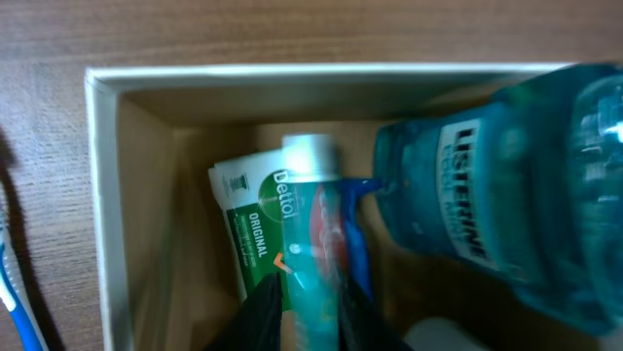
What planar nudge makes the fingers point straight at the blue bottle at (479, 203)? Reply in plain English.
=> 6.2 centimetres to the right and 1.3 centimetres up, then it's aligned.
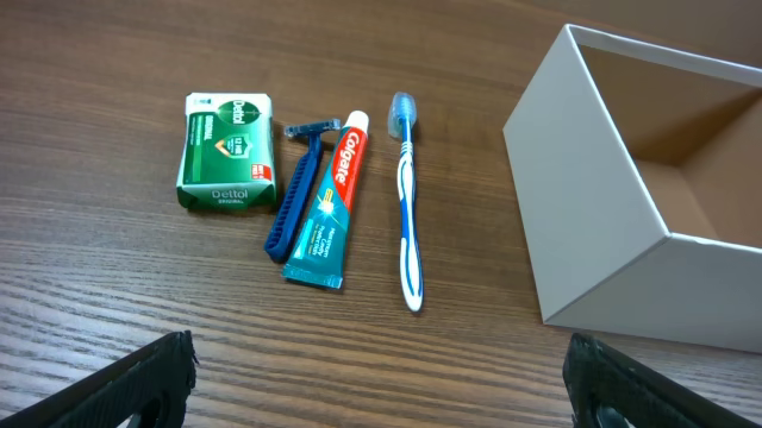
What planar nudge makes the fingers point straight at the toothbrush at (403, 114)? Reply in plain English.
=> 1.7 centimetres to the right and 0.9 centimetres up, then it's aligned.
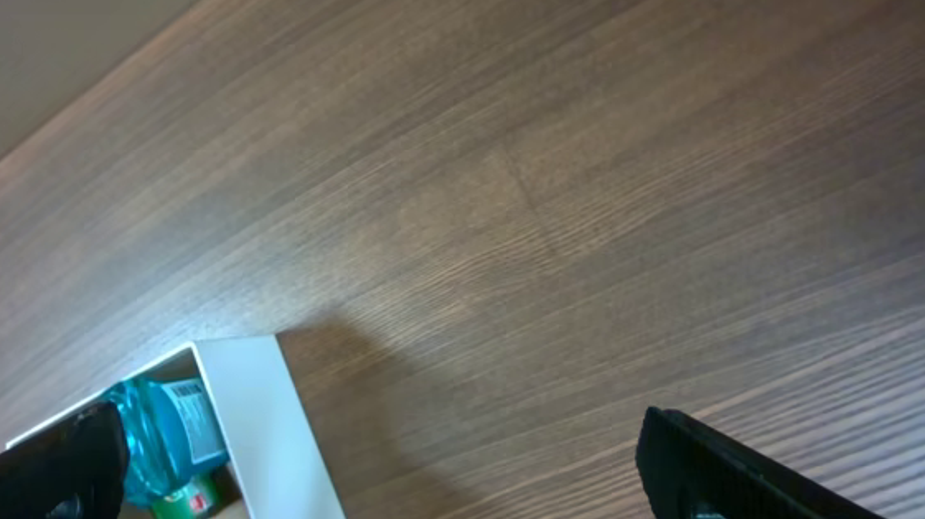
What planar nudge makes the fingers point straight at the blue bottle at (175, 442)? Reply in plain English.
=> 14.2 centimetres to the left and 19.1 centimetres down, then it's aligned.
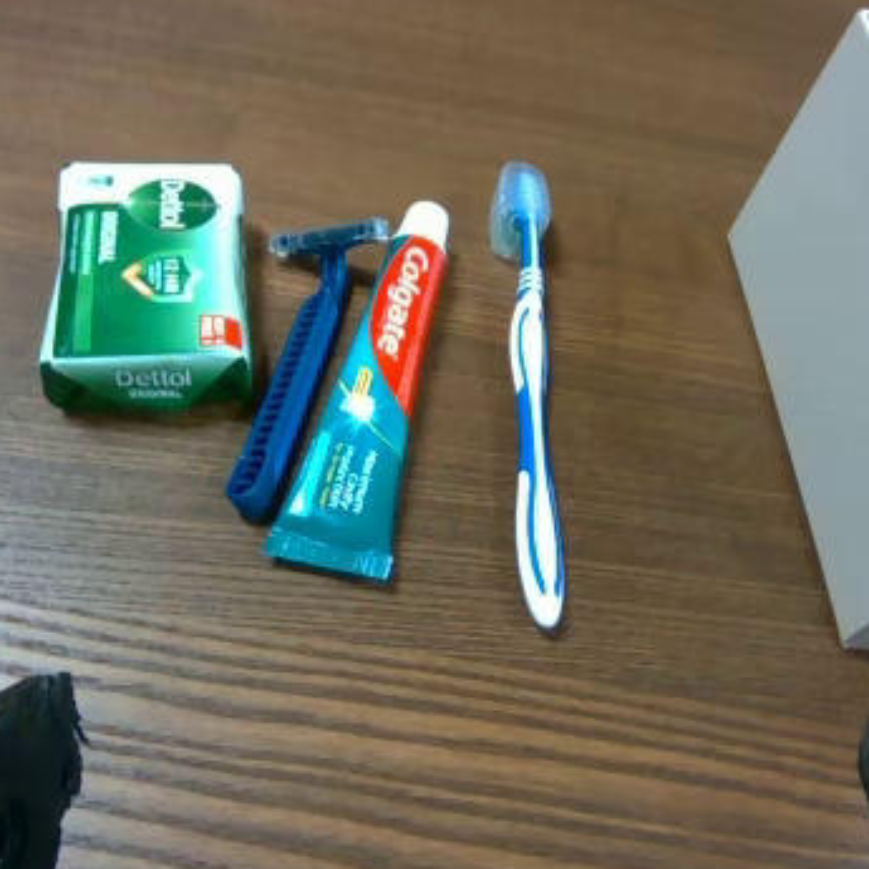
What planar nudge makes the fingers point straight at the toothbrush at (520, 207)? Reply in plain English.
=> 1.6 centimetres to the right and 1.2 centimetres up, then it's aligned.
